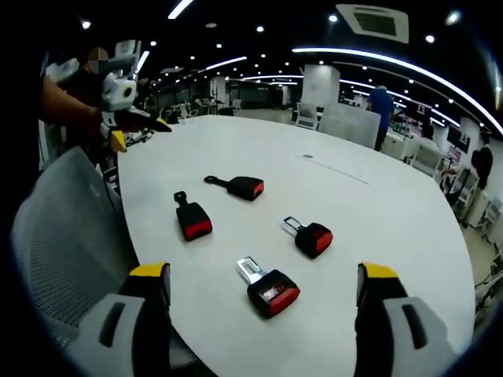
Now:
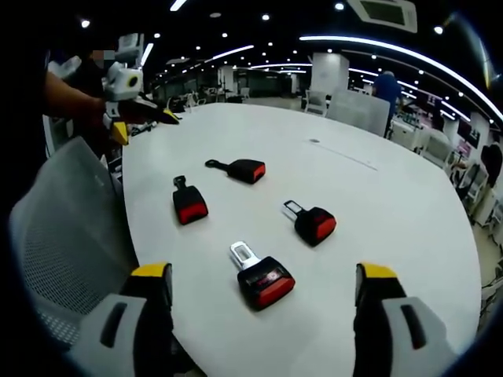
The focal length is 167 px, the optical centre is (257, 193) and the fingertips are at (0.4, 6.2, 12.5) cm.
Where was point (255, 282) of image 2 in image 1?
[265, 293]
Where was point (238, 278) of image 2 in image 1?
[248, 291]
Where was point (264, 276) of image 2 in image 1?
[272, 288]
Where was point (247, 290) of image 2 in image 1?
[257, 301]
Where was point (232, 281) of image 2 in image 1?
[241, 294]
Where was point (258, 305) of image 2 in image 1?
[268, 313]
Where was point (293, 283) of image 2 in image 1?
[298, 292]
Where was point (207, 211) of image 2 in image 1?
[211, 228]
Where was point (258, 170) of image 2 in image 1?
[258, 187]
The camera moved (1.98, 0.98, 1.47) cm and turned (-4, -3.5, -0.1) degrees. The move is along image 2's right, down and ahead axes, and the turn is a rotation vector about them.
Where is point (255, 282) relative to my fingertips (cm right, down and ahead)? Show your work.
Match in image 1: (265, 293)
Lens distortion: significant, but it mostly cancels in the depth
Without the rotation = (265, 293) rotated by (4, 3.5, 0.1) degrees = (275, 278)
Shift in x = 275 - 255 = 20 px
Pixels from centre = 275 - 257 = 18 px
Depth = (focal length · move right - pixels from centre · move ahead) / shift = (167 · 1.98 - 18 · 1.47) / 20 = (330.66 - 26.46) / 20 = 304.2 / 20 = 15.2 cm
Right of the camera ≈ -0.2 cm
Down from the camera ≈ 9.2 cm
Offset = (right, down, depth) - fingertips = (-0.2, 9.2, 15.2) - (0.4, 6.2, 12.5) = (-0.6, 3.0, 2.7) cm
If I closed now, would that point be between the fingertips? no
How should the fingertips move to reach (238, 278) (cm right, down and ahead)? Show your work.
Match in image 1: (248, 291)
Lens distortion: significant, but it mostly cancels in the depth
Without the rotation = (248, 291) rotated by (4, 3.5, 0.1) degrees = (258, 276)
Shift in x = 258 - 238 = 20 px
Pixels from centre = 258 - 257 = 1 px
Depth = (focal length · move right - pixels from centre · move ahead) / shift = (167 · 1.98 - 1 · 1.47) / 20 = (330.66 - 1.47) / 20 = 329.19 / 20 = 16.5 cm
Right of the camera ≈ -2.0 cm
Down from the camera ≈ 9.4 cm
Offset = (right, down, depth) - fingertips = (-2.0, 9.4, 16.5) - (0.4, 6.2, 12.5) = (-2.4, 3.2, 4.0) cm
If I closed now, would that point be between the fingertips? no
